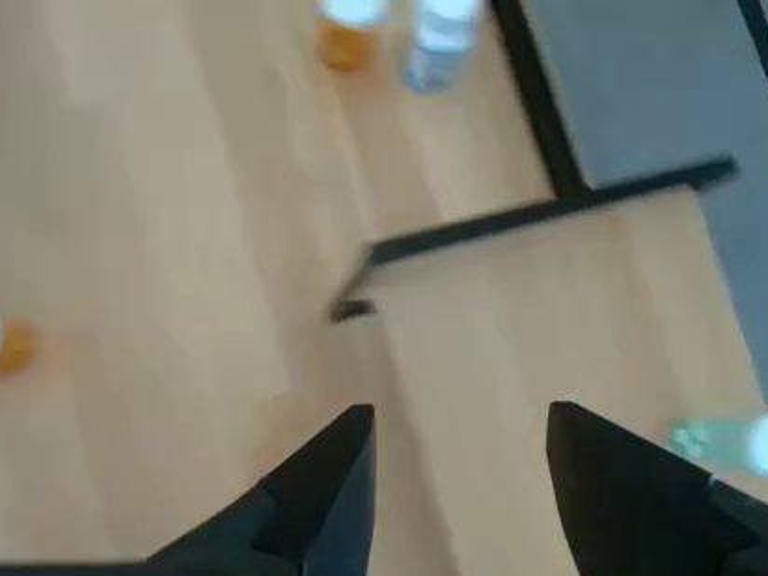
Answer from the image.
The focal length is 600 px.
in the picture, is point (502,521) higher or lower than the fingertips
lower
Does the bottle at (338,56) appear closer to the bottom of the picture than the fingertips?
no
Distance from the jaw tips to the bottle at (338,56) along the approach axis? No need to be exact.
395 millimetres
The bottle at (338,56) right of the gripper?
no
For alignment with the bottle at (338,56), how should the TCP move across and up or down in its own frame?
60 millimetres to the left; 91 millimetres up
